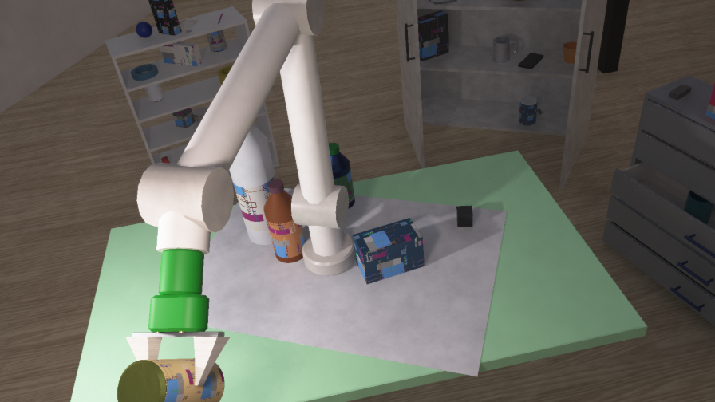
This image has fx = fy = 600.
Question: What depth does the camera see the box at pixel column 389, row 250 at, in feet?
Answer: Approximately 3.8ft

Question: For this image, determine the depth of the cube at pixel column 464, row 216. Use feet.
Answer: Approximately 4.1ft

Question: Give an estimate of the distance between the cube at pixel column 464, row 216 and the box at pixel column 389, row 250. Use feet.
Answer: Approximately 0.7ft

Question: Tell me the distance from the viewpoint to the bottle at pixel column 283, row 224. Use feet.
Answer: Approximately 3.9ft

